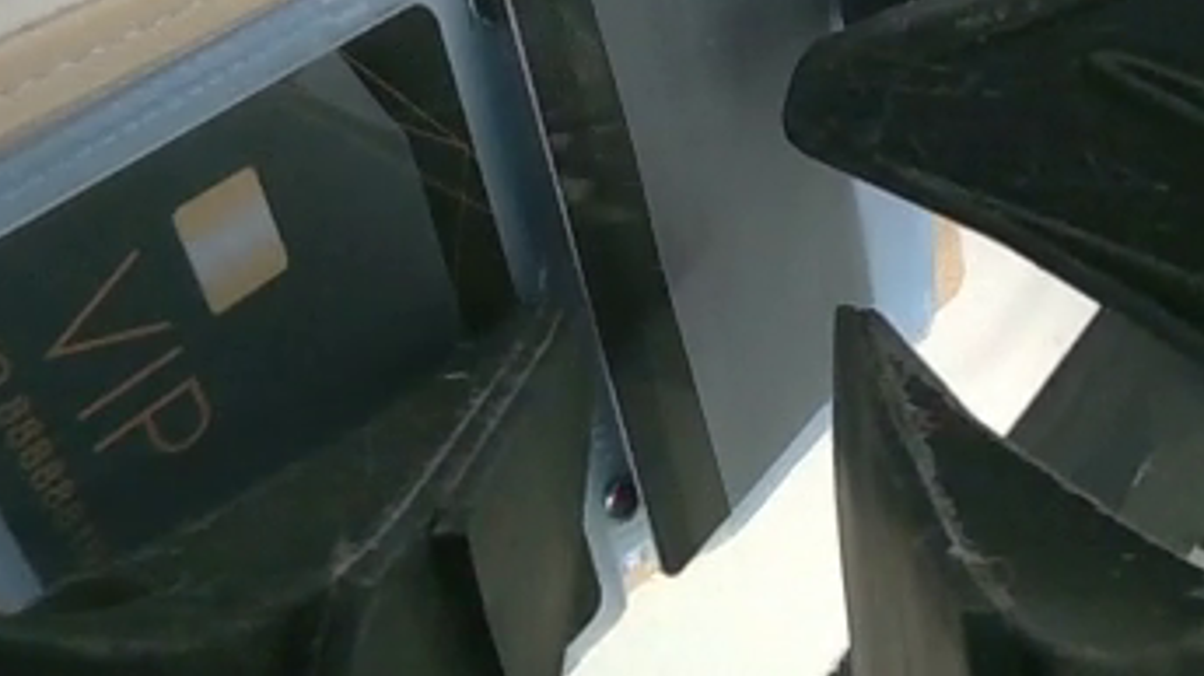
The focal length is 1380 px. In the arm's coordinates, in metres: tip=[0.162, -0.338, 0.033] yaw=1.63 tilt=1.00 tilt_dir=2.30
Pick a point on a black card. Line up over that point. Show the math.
Black card: at (250, 288)
Going straight down, the gripper lands at: (610, 283)
Error right in the picture: about -0.044 m
Error up in the picture: about 0.014 m
Picture right, in the arm's axes = (cos(yaw), sin(yaw)) = (cos(1.63), sin(1.63)) = (-0.059, 0.998)
Picture up, in the arm's axes = (-sin(yaw), cos(yaw)) = (-0.998, -0.059)
Move = error right * picture right + error up * picture up = -0.044 * (-0.059, 0.998) + 0.014 * (-0.998, -0.059) = (-0.011, -0.045) m
Goal = tip + move = (0.162, -0.338) + (-0.011, -0.045) = (0.151, -0.383) m
Length of the move = sqrt((-0.011)^2 + (-0.045)^2) = 0.046 m
Lined up to begin with (within 0.02 m)? 0.046 >= 0.02, so no
